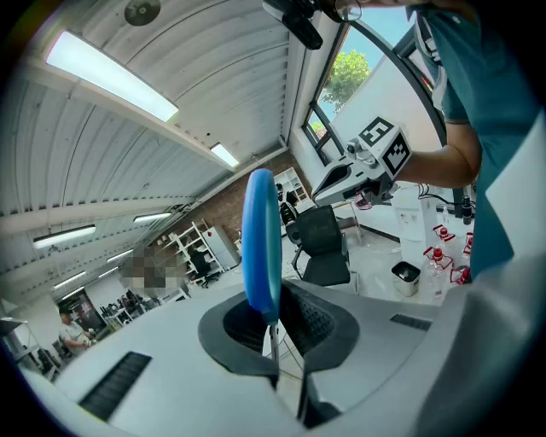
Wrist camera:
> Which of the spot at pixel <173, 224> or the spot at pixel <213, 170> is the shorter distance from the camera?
Measured from the camera, the closer of the spot at pixel <173, 224> and the spot at pixel <213, 170> is the spot at pixel <213, 170>.
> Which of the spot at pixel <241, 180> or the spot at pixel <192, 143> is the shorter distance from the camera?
Measured from the camera, the closer of the spot at pixel <241, 180> and the spot at pixel <192, 143> is the spot at pixel <192, 143>.
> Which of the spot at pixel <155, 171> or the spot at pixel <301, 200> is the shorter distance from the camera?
Measured from the camera, the closer of the spot at pixel <155, 171> and the spot at pixel <301, 200> is the spot at pixel <155, 171>.
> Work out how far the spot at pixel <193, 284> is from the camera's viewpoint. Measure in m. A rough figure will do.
The depth of the spot at pixel <193, 284> is 4.4 m.
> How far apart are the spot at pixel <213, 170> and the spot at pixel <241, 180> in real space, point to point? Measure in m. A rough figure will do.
The distance separating the spot at pixel <213, 170> and the spot at pixel <241, 180> is roughly 1.2 m.
